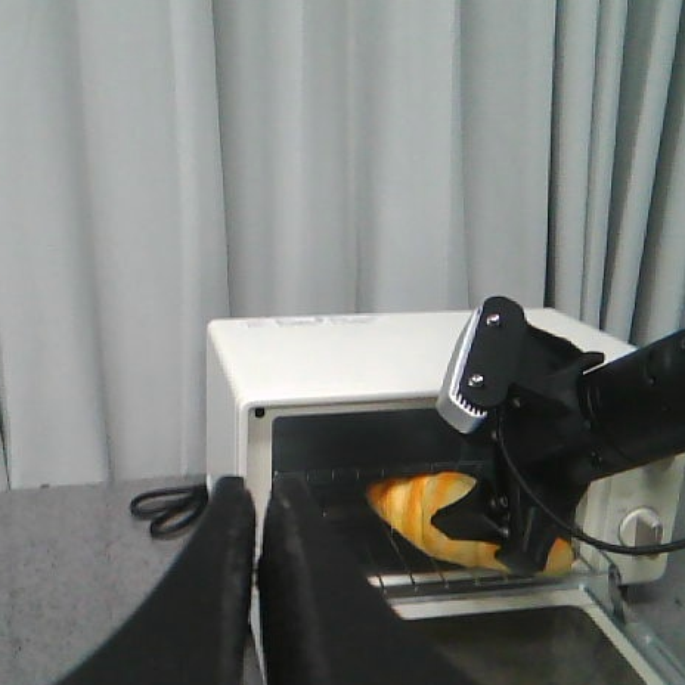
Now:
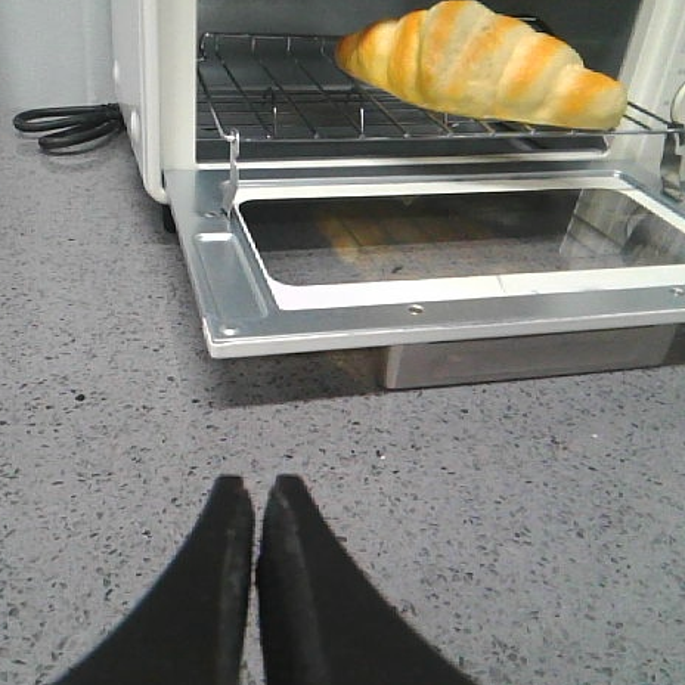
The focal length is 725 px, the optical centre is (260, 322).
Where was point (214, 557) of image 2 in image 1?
on the gripper
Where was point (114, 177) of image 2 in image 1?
hidden
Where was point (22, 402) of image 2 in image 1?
out of view
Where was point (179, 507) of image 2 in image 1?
out of view
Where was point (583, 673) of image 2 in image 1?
out of view
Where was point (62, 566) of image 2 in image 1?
out of view
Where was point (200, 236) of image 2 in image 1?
hidden
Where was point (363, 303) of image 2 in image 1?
out of view
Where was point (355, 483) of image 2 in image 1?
out of view
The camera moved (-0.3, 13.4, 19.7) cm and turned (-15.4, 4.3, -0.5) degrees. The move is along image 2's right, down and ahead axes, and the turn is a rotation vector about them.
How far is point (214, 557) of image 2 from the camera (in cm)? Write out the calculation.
In image 1: it moves with the camera, so can't triangulate
Estimated depth ≈ 8.6 cm
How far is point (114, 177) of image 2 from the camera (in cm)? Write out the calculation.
In image 1: hidden, so can't triangulate
Estimated depth ≈ 49.7 cm
